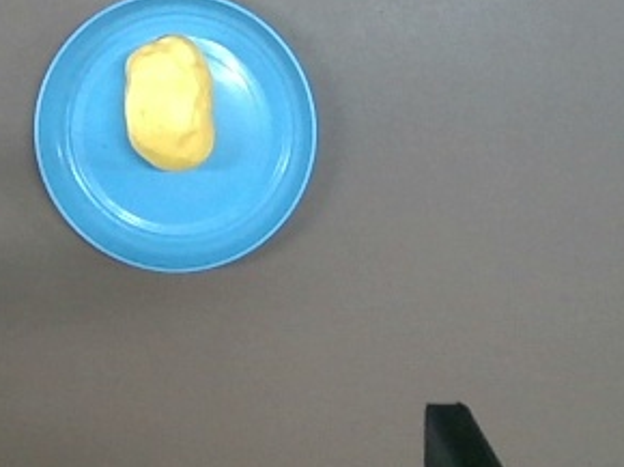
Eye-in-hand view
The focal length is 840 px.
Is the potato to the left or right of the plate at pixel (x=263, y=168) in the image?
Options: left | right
left
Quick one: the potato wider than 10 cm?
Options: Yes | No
No
